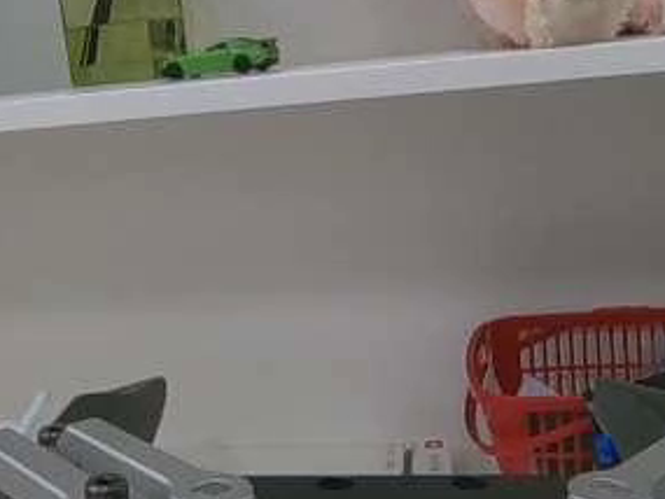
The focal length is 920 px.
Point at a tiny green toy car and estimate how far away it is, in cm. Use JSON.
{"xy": [241, 54], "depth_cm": 23.7}
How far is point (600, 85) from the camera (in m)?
0.29
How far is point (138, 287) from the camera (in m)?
0.33
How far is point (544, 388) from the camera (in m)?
0.30
